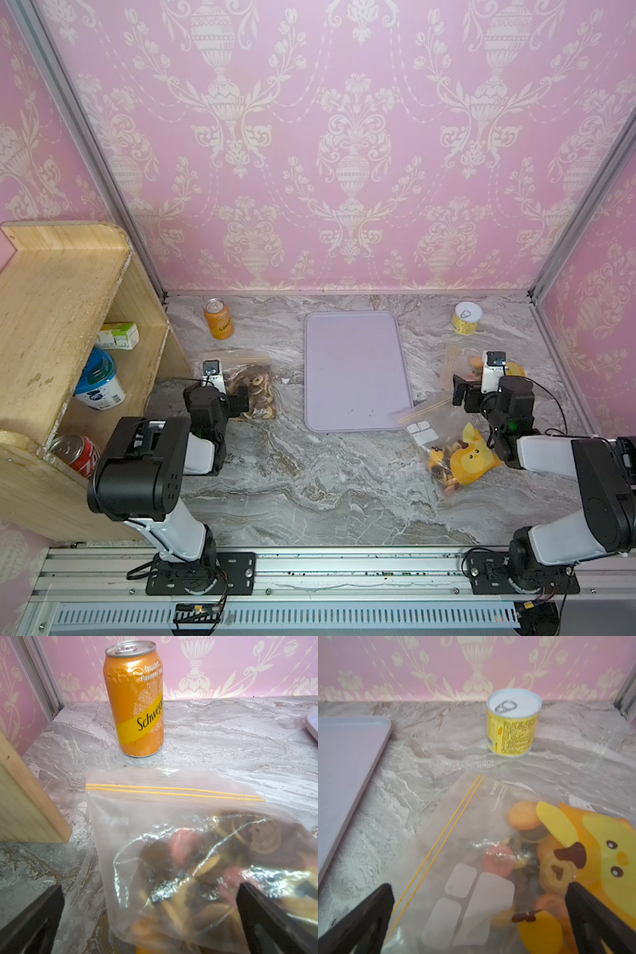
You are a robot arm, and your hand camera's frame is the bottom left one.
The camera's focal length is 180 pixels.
Find: distance between gripper tips and the orange can near (x=135, y=701). Give it in meters. Digits only. 0.171
